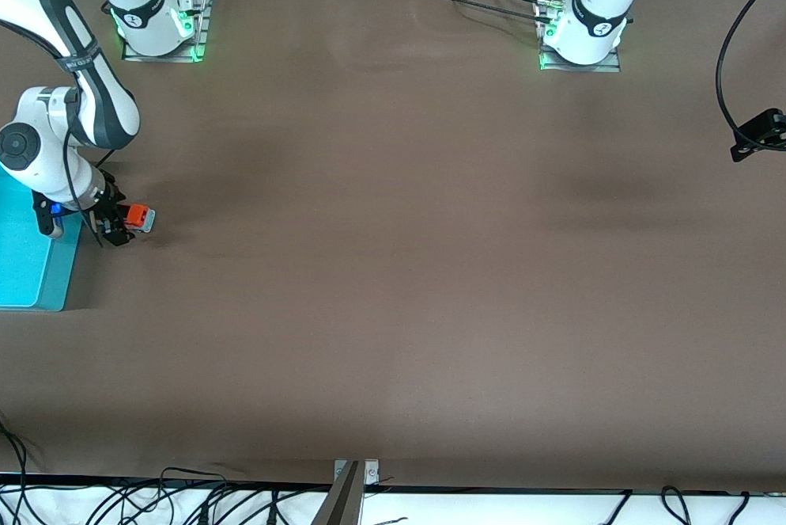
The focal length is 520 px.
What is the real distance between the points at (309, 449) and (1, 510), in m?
0.574
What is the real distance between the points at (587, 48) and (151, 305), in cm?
113.1
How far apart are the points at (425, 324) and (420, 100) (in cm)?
52.3
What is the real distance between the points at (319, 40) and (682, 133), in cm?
87.5
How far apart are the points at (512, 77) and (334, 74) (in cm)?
42.5
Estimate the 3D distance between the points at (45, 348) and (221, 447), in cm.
41.4
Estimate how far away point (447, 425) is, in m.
0.985
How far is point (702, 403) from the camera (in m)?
1.002
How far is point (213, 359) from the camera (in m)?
1.026
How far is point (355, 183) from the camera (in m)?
1.148
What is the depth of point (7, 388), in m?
1.010
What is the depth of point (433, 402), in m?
0.999
